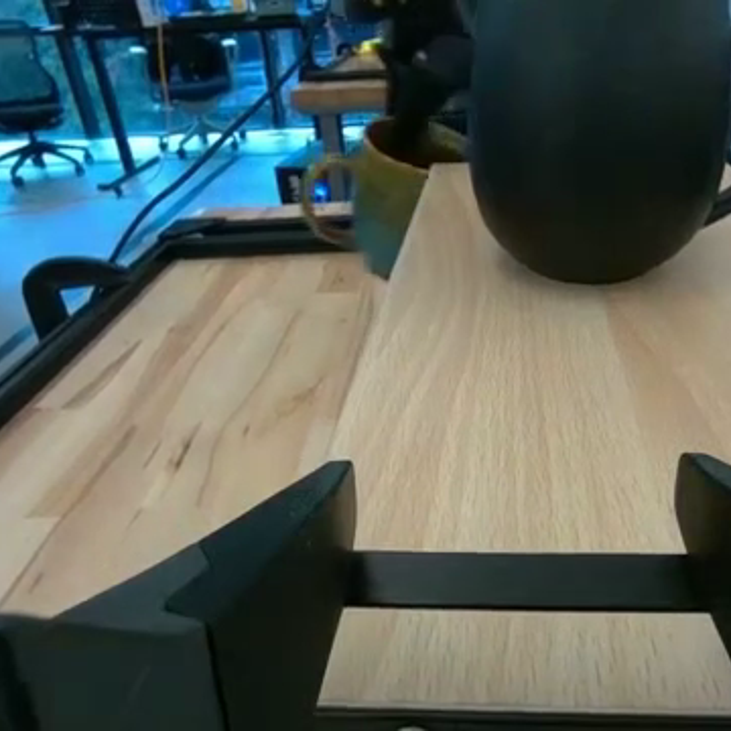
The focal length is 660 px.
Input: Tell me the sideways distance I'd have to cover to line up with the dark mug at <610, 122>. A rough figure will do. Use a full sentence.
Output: With respect to the gripper tips, the lateral displacement of the dark mug at <610, 122> is 4 centimetres right.
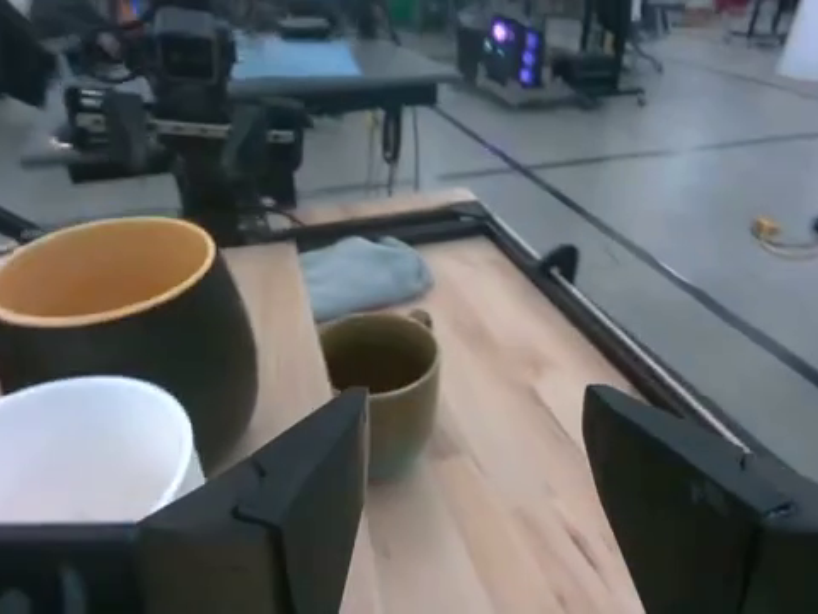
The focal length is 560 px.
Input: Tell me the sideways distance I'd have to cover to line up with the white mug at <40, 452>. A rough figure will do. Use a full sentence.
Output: With respect to the gripper tips, the lateral displacement of the white mug at <40, 452> is 14 centimetres left.
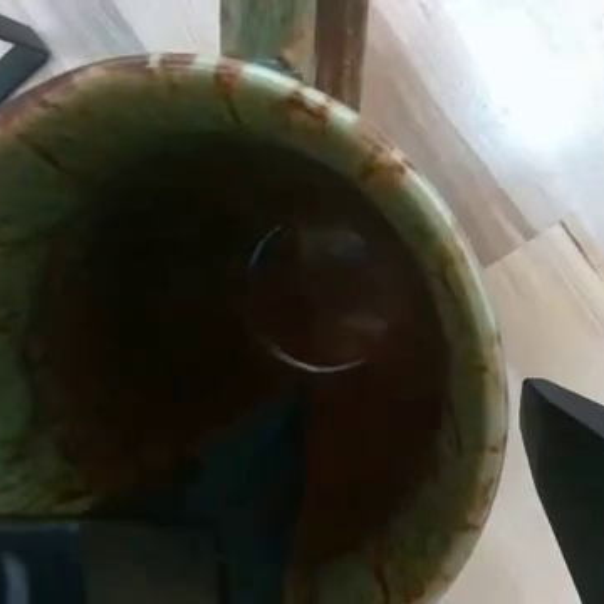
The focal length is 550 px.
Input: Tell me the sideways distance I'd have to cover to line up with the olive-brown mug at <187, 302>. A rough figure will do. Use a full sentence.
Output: With respect to the gripper tips, the lateral displacement of the olive-brown mug at <187, 302> is 6 centimetres left.
